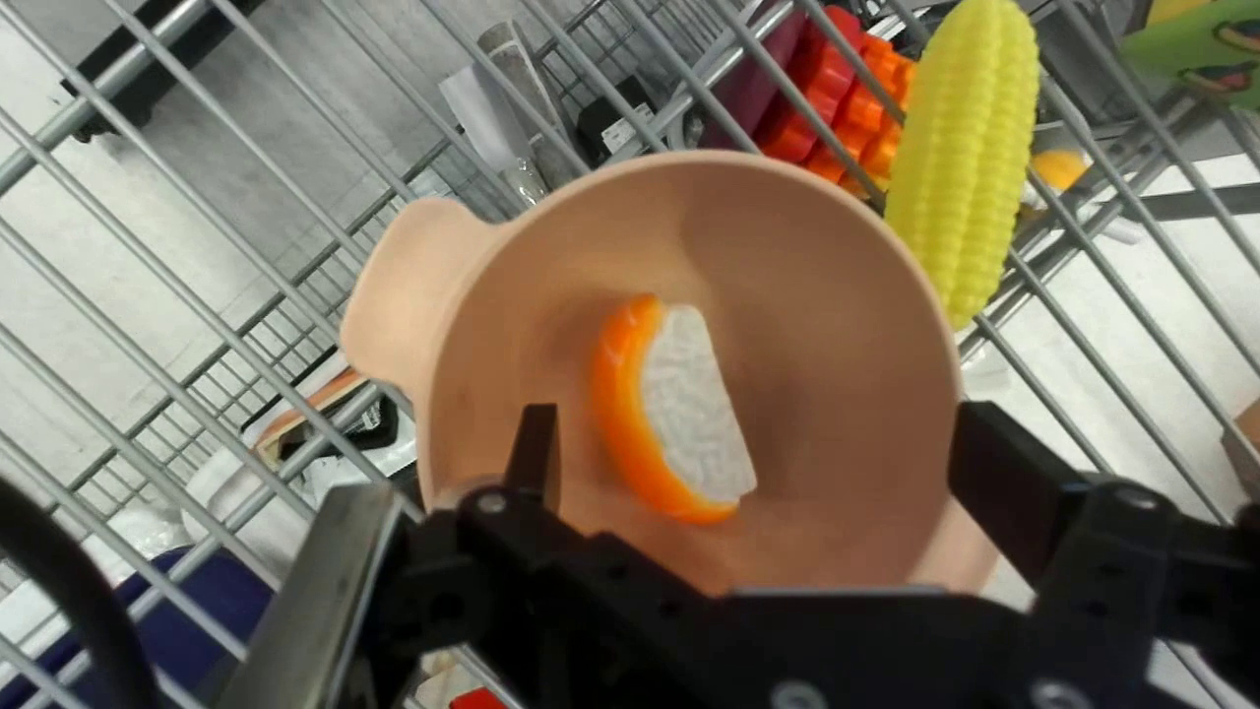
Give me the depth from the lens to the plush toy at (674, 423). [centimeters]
19.3 centimeters

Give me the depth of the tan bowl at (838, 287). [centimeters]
18.0 centimeters

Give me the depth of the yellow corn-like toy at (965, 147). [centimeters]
18.8 centimeters

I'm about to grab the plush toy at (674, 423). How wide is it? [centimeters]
3.6 centimeters

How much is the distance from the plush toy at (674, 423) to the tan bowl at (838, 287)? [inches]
2.2 inches

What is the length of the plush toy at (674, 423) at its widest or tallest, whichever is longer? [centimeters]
6.1 centimeters

